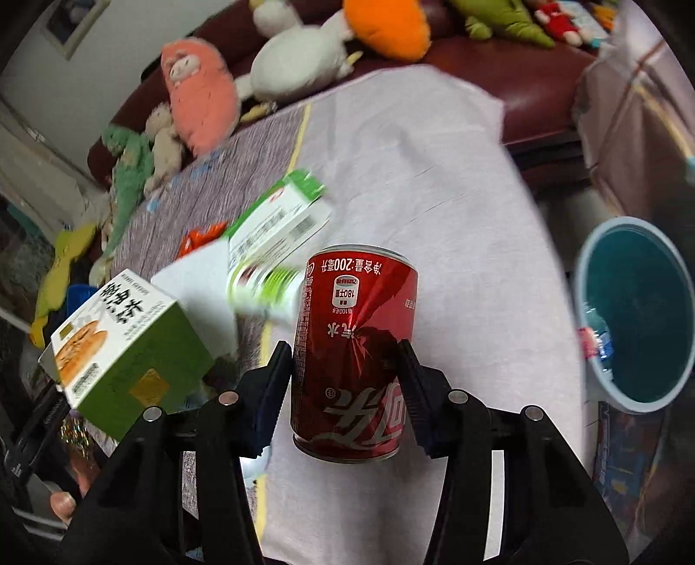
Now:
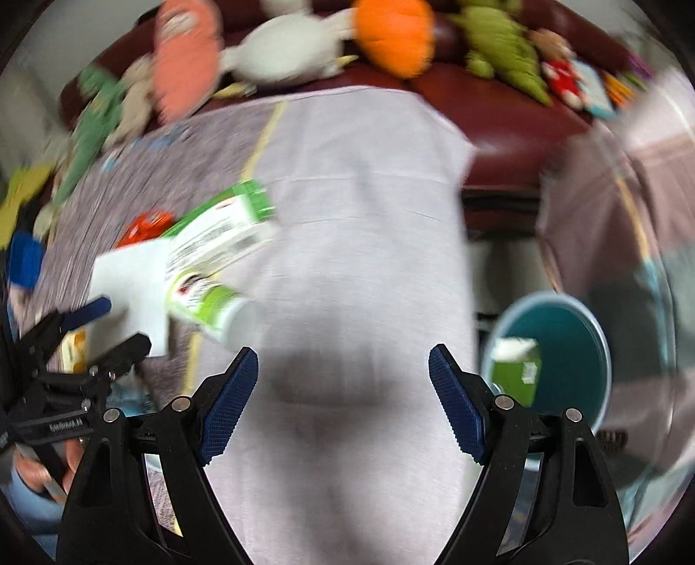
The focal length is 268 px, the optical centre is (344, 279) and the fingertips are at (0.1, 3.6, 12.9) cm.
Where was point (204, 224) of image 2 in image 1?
[257, 219]
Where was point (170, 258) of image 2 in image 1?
[229, 257]
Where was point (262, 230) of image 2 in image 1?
[317, 211]
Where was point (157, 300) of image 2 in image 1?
[221, 299]
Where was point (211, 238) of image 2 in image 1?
[267, 229]
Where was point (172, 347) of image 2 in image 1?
[242, 344]
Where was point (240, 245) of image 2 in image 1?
[299, 229]
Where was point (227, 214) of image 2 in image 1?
[279, 204]
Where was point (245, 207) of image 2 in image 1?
[296, 193]
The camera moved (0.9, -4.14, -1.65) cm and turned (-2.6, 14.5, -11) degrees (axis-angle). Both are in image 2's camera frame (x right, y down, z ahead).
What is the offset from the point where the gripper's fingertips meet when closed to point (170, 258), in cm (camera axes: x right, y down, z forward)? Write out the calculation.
In image 1: (229, 257)
Lens distortion: large, but it has little effect on this depth
Corrected for the turn = (229, 257) rotated by (2.6, -14.5, 11) degrees = (145, 208)
Disparity in y = 208 − 258 = -50 px
Pixels from centre = 208 − 279 = -71 px
Depth = (focal length × move down − pixels from centre × move ahead) ÷ disparity = (268 × (-4.14) − (-71) × (-1.65)) ÷ (-50) = (-1109.52 − 117.15) ÷ (-50) = -1226.67 ÷ (-50) = 24.5 cm
Right of the camera ≈ -18.8 cm
Down from the camera ≈ -2.3 cm
Offset = (right, down, depth) − fingertips = (-18.8, -2.3, 24.5) − (0.1, 3.6, 12.9) = (-18.9, -5.9, 11.6) cm
If I closed now, would that point be between the fingertips? no
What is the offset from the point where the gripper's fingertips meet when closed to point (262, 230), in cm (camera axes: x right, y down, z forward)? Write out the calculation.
In image 1: (317, 211)
Lens distortion: small
Corrected for the turn = (317, 211) rotated by (2.6, -14.5, 11) degrees = (261, 183)
Disparity in y = 183 − 230 = -47 px
Pixels from centre = 183 − 279 = -96 px
Depth = (focal length × move down − pixels from centre × move ahead) ÷ disparity = (268 × (-4.14) − (-96) × (-1.65)) ÷ (-47) = (-1109.52 − 158.4) ÷ (-47) = -1267.92 ÷ (-47) = 27.0 cm
Right of the camera ≈ -8.6 cm
Down from the camera ≈ -5.2 cm
Offset = (right, down, depth) − fingertips = (-8.6, -5.2, 27.0) − (0.1, 3.6, 12.9) = (-8.7, -8.8, 14.1) cm
If I closed now, would that point be between the fingertips? no
